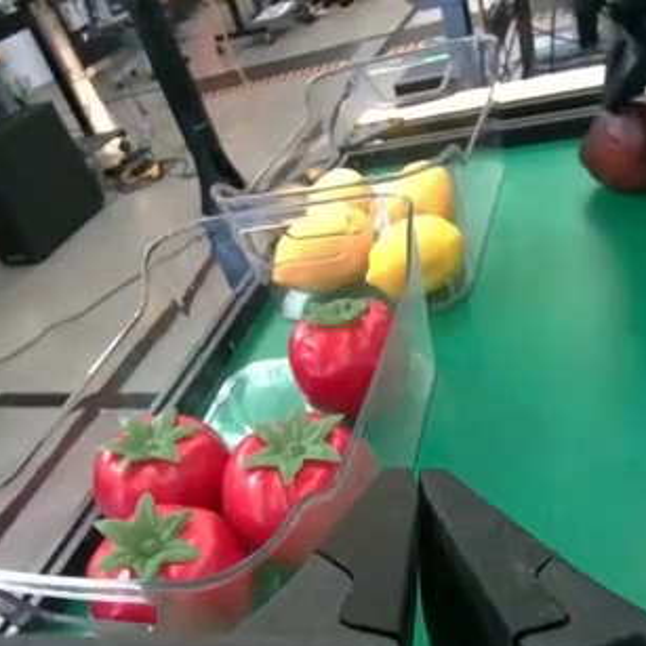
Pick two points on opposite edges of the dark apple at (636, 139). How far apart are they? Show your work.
True span ≈ 6.2 cm
Opposite edges: (636, 102), (636, 192)
Span in the image = 192 − 102 = 90 px
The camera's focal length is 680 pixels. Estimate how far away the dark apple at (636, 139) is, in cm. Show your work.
Depth = focal length × true span ÷ span in the image = 680 × 6.2 ÷ 90 = 46.8 cm
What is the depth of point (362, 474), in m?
0.30
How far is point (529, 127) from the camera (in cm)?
61.8
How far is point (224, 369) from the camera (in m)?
0.48
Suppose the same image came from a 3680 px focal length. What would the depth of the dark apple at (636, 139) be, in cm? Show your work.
Depth = focal length × true span ÷ span in the image = 3680 × 6.2 ÷ 90 = 253.5 cm
